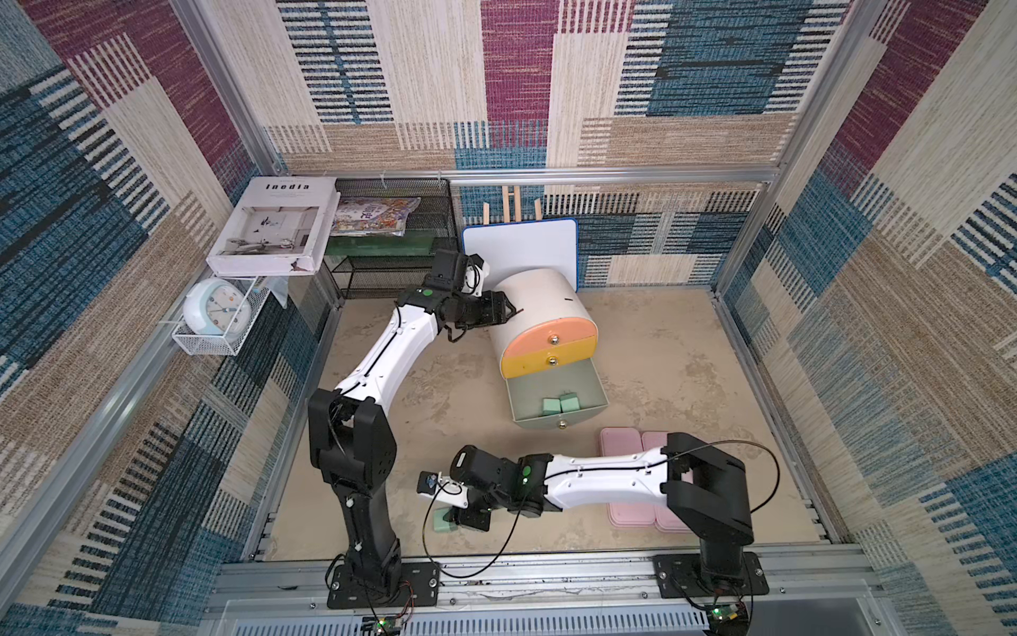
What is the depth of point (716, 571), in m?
0.629
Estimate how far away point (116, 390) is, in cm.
56.4
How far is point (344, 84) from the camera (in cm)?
80.6
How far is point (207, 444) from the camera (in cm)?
74.7
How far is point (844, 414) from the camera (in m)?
0.813
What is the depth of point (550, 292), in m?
0.926
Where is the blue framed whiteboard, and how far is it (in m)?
(552, 245), 1.069 m
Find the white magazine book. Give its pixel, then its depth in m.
(278, 226), 0.764 m
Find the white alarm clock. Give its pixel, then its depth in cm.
(212, 306), 65.8 cm
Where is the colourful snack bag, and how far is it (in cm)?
(378, 215), 85.4 cm
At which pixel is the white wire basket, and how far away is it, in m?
(220, 312), 0.666 m
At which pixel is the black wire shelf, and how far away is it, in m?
(388, 236), 0.830 m
